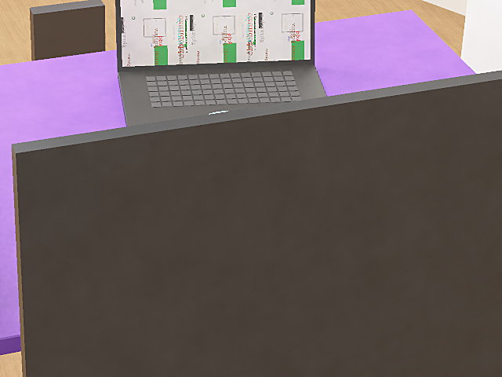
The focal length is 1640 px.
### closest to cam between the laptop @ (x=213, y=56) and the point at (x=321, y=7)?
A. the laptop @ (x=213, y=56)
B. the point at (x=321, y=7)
A

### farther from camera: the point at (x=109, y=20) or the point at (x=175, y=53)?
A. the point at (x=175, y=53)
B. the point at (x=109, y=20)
B

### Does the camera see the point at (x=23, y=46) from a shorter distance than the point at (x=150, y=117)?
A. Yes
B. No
B

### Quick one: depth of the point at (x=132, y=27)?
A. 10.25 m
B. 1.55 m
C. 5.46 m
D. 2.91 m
D

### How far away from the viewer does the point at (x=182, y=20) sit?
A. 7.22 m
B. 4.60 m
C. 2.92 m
C

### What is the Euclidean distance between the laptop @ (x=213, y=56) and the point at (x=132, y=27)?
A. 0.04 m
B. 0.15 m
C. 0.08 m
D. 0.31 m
B

